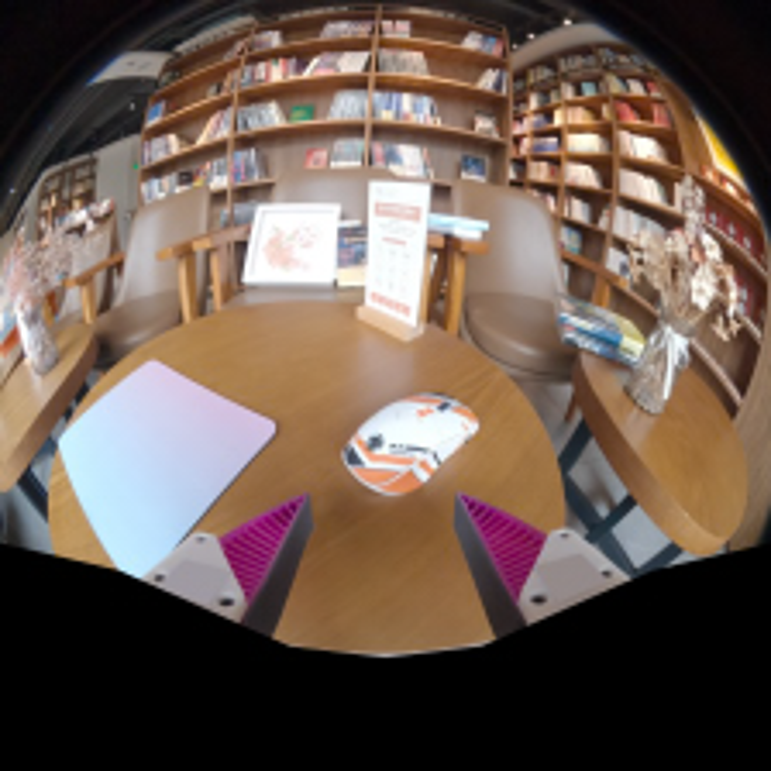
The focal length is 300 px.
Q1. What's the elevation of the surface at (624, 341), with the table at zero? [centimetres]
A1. 4.2

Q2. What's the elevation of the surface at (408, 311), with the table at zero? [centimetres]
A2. 3.6

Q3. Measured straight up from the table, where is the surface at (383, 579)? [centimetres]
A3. 0.0

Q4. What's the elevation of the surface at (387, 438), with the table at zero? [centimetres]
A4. 3.6

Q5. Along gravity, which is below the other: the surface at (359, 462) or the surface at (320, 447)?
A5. surface at (320, 447)

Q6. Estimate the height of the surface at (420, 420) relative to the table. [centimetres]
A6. 3.7

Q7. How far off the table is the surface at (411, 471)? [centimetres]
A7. 1.9

